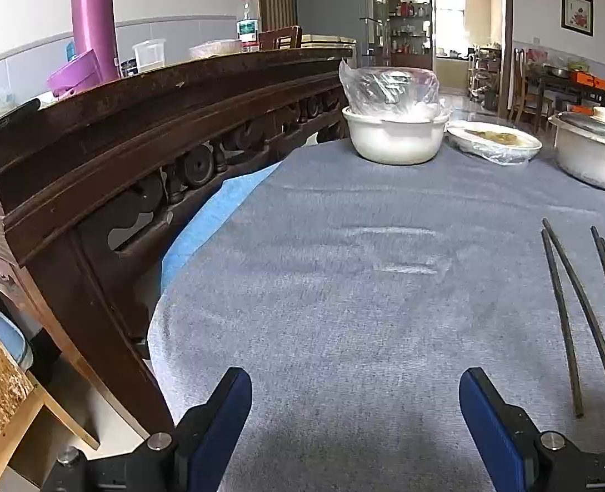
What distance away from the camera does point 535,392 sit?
169 millimetres

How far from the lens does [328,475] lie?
15.4cm

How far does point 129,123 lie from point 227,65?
19.5 centimetres

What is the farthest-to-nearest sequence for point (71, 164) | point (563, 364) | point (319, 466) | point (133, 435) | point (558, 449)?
1. point (133, 435)
2. point (71, 164)
3. point (563, 364)
4. point (319, 466)
5. point (558, 449)

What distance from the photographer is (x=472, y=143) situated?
0.541m

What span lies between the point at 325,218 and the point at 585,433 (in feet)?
1.088

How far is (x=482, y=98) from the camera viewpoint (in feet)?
13.492

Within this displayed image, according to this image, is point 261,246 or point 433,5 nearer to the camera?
point 261,246

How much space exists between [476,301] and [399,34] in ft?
15.811

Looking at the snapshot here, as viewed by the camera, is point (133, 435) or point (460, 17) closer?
point (133, 435)

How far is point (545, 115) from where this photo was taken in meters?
3.310

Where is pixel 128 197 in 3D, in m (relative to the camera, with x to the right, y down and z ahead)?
(-0.196, -0.057, 0.344)

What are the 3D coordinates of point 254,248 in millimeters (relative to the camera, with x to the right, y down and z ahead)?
(-50, 2, 354)

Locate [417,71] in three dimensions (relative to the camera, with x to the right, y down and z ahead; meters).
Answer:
(0.175, -0.290, 0.484)

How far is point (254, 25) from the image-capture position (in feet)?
2.890

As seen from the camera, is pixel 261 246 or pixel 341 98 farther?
pixel 341 98

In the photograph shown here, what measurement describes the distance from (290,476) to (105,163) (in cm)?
32.3

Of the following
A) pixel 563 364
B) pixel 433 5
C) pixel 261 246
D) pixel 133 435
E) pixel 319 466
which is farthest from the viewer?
pixel 433 5

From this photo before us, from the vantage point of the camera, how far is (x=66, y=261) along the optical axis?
0.273 metres

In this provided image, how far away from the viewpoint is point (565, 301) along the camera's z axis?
0.231 meters

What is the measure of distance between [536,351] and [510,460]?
18.8cm

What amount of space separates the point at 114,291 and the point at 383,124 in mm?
429

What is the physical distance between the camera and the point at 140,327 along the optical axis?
37.6cm
